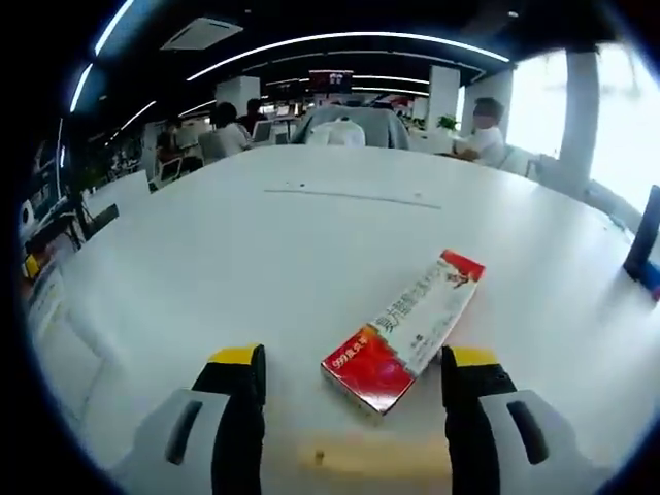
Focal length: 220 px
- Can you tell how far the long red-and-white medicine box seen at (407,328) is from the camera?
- That's 11.9 cm.
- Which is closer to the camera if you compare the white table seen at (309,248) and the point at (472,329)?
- The point at (472,329), by the look of it.
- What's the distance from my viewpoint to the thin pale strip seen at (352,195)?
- Somewhere near 33.9 cm.
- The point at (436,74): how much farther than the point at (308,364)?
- It's 370.0 cm deeper.
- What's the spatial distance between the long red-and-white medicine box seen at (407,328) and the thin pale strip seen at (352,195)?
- 25.9 cm
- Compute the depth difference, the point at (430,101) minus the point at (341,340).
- The point at (430,101) is 414.6 cm farther back.
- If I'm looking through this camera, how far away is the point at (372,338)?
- It's 11.2 cm away.
